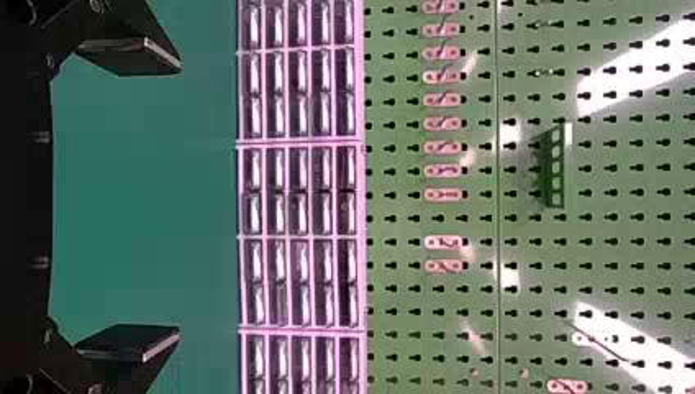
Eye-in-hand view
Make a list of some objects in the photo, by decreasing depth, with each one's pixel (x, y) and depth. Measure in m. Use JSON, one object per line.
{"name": "green pegboard", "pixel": [531, 217], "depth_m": 0.734}
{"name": "silver metal part", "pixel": [254, 61], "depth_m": 0.638}
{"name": "silver metal part", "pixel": [256, 104], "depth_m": 0.636}
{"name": "silver metal part", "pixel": [254, 155], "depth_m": 0.635}
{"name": "silver metal part", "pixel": [253, 201], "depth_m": 0.631}
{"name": "silver metal part", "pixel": [256, 248], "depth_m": 0.629}
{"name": "silver metal part", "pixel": [277, 155], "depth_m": 0.629}
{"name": "silver metal part", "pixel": [258, 343], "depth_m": 0.629}
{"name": "silver metal part", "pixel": [259, 309], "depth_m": 0.628}
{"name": "silver metal part", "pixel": [325, 54], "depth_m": 0.628}
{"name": "silver metal part", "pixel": [281, 265], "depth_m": 0.627}
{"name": "silver metal part", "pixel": [279, 220], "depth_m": 0.627}
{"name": "silver metal part", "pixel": [302, 251], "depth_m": 0.622}
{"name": "silver metal part", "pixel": [305, 289], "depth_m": 0.620}
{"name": "silver metal part", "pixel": [305, 345], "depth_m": 0.619}
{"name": "silver metal part", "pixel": [327, 248], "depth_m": 0.618}
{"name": "silver metal part", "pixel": [328, 289], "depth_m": 0.614}
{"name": "silver metal part", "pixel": [351, 245], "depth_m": 0.611}
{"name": "silver metal part", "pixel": [353, 289], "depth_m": 0.610}

